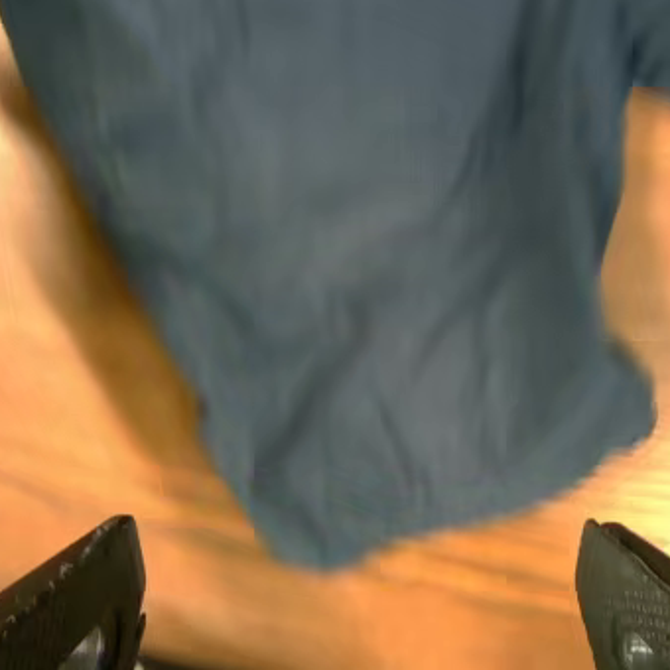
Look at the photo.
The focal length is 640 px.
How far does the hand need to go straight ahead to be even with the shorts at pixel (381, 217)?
Approx. 27.2 cm
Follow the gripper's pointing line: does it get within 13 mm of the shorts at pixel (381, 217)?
No
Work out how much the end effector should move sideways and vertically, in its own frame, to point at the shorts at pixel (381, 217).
0.2 cm to the right / 2.7 cm down
